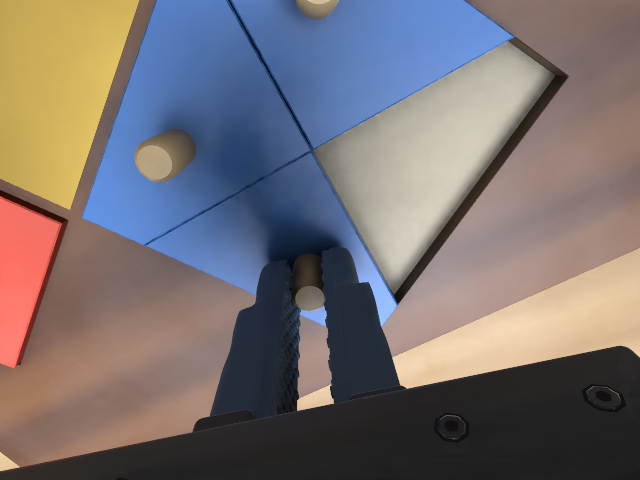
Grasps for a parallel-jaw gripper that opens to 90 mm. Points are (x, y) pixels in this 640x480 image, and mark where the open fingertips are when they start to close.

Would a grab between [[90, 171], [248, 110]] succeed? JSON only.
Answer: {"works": true}

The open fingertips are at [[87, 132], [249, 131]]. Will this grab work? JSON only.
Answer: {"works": true}

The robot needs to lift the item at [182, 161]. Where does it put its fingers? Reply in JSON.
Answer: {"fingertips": [[132, 101], [208, 191]]}

